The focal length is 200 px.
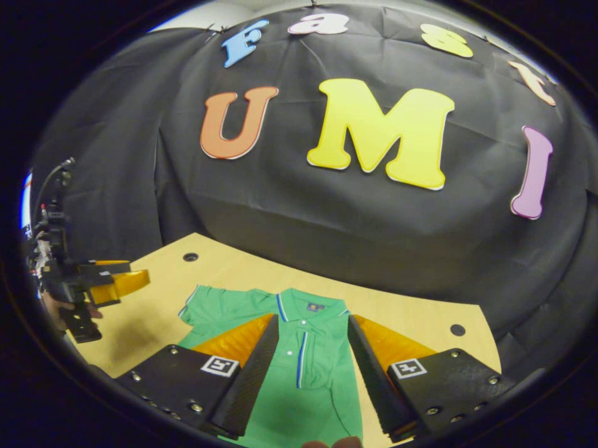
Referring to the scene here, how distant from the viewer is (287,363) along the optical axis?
278mm

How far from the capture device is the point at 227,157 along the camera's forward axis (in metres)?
0.592

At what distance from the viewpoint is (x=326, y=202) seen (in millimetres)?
512

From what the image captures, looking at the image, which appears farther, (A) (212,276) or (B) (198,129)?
(B) (198,129)

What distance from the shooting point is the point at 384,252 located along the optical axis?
1.607 ft

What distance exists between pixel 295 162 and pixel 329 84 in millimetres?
280

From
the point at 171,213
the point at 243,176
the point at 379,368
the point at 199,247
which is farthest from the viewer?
the point at 171,213

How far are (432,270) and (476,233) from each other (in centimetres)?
17.3

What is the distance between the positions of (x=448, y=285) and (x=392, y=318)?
0.227 meters

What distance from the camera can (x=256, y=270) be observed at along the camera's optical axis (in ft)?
1.875

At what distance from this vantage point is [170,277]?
1.545 feet

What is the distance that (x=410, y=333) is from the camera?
1.151ft

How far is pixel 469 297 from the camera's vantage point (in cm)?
42.2

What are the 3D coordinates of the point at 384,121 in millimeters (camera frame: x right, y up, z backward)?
(199, 287, -395)

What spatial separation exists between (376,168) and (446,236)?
268mm

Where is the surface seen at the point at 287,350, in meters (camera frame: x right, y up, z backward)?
(-0.029, -0.271, -0.309)

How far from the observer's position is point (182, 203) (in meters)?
0.733

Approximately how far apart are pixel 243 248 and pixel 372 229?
434 millimetres

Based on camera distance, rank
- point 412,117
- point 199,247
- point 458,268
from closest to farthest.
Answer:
point 412,117 < point 458,268 < point 199,247

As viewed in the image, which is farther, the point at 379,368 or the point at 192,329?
the point at 192,329

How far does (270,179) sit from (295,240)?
0.214 meters

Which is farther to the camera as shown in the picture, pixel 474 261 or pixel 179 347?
pixel 474 261

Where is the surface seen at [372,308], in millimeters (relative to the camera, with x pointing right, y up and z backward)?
(185, -248, -447)
